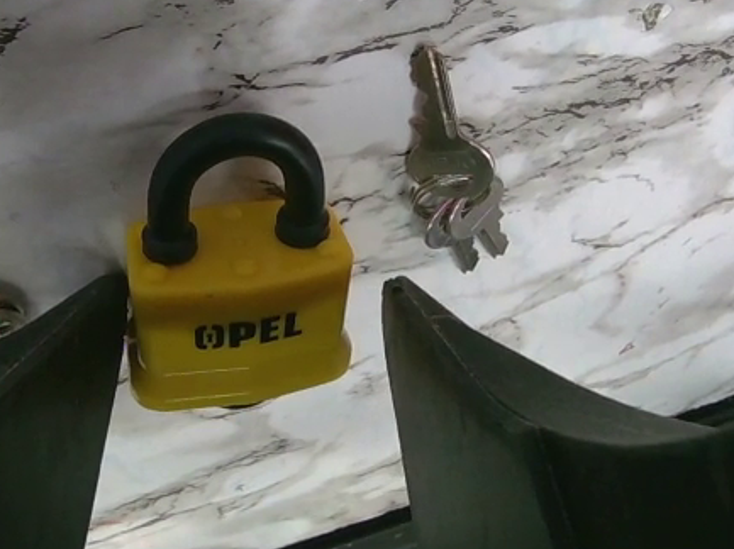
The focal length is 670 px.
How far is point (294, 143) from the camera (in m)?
0.118
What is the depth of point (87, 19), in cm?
10.4
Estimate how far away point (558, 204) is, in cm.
18.5
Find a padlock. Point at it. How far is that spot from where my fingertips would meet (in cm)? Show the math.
Where the fingertips would meet: pixel (252, 286), depth ≈ 14.9 cm
Padlock: pixel (236, 283), depth ≈ 12.5 cm
Forward = object depth - fingertip depth = 12.5 - 14.9 = -2.4 cm
Right of the fingertips ≈ -0.2 cm
Down from the fingertips ≈ -0.4 cm
Distance = √(forward² + right² + down²) = √((-2.4)² + (-0.2)² + (-0.4)²) = 2.4 cm
